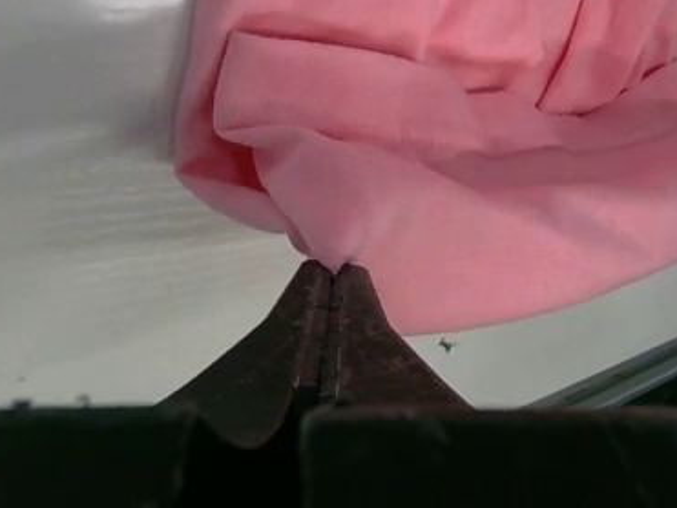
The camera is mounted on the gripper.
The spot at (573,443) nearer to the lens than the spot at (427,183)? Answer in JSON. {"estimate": true}
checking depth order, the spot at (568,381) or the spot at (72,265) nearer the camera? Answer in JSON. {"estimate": "spot at (72,265)"}
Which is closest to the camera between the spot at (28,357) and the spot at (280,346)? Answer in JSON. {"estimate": "spot at (280,346)"}
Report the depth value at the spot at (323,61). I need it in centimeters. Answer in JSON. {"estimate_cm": 18.2}
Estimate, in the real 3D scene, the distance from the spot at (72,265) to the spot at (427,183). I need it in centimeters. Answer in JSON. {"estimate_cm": 9.3}
